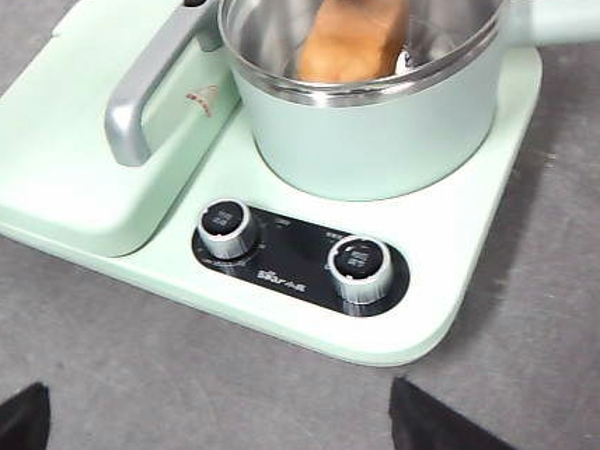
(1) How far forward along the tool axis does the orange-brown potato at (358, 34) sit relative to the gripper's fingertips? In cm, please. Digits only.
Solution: 26.4
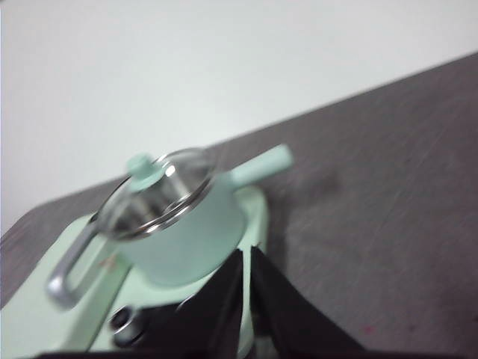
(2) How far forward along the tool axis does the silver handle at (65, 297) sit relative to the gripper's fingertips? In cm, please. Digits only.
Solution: 20.0
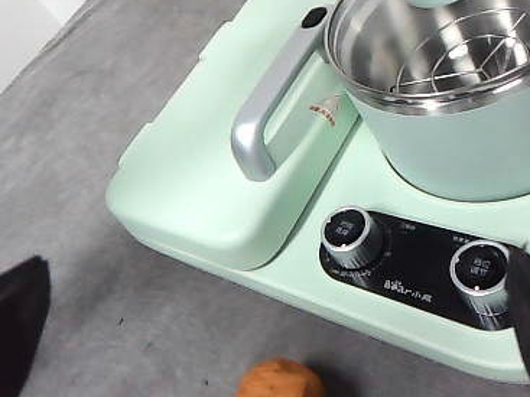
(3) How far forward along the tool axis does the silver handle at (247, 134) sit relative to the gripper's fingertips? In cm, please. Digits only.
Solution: 28.7
